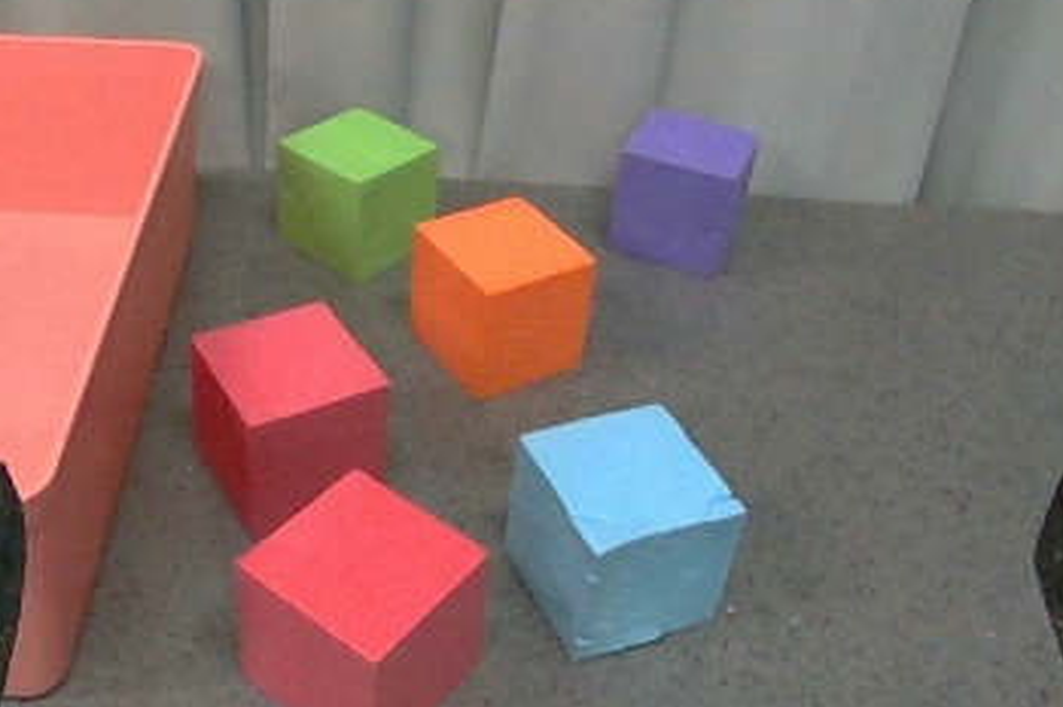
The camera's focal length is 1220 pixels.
The purple cube at column 686, row 166 is approximately 66 millimetres in width.
Looking through the camera, the purple cube at column 686, row 166 is about 628 millimetres away.
